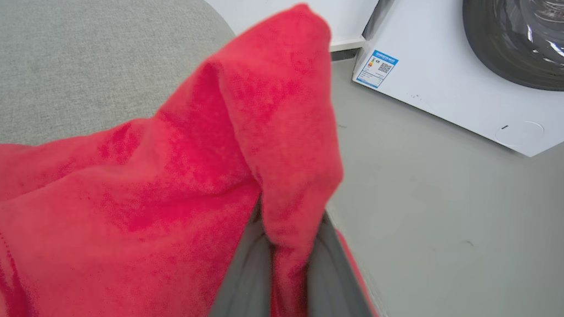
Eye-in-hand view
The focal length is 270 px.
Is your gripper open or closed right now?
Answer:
It is closed, with its jaws pinched together.
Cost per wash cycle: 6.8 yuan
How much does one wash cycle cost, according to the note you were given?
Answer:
6.8 yuan
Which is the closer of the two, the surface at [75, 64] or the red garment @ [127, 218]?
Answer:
red garment @ [127, 218]
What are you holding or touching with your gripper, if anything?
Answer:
I am holding a piece of soft red fabric.
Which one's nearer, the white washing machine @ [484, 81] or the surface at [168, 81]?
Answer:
surface at [168, 81]
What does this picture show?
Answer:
A gripper holds up a piece of soft red fabric above a grey surface, with a white appliance that has a round dark door in the upper right and a grey textured surface in the upper left.
